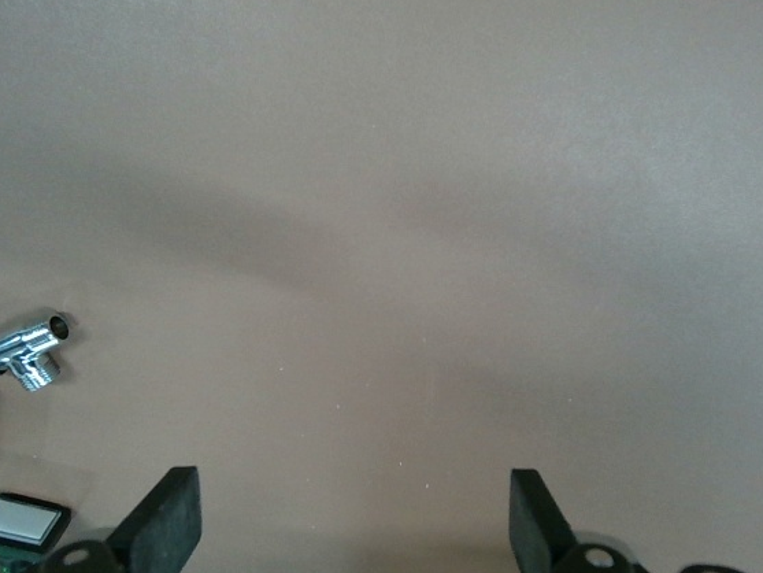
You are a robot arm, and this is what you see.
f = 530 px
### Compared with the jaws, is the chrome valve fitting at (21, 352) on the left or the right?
left

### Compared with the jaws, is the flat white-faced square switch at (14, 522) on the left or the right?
left

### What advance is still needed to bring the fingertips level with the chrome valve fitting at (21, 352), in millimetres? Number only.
132

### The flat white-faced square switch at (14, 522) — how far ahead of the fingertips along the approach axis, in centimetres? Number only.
16.3

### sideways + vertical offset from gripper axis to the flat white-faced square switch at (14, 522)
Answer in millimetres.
left: 228 and down: 96

